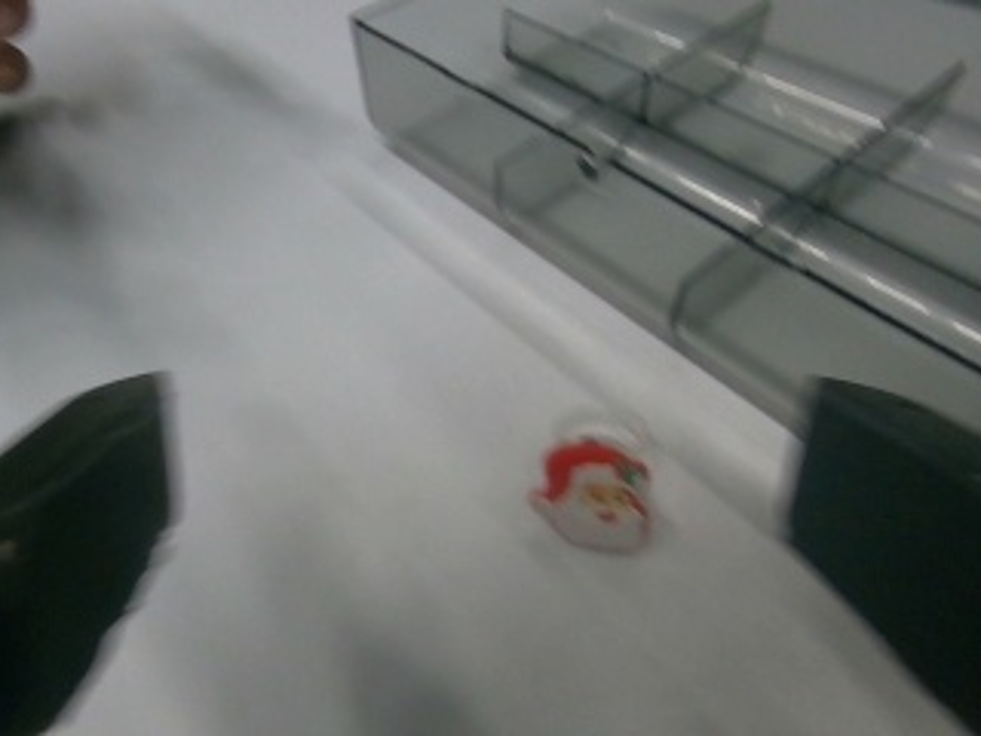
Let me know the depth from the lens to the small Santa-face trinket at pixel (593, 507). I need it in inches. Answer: 5.0 in
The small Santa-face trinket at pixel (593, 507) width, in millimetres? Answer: 19 mm
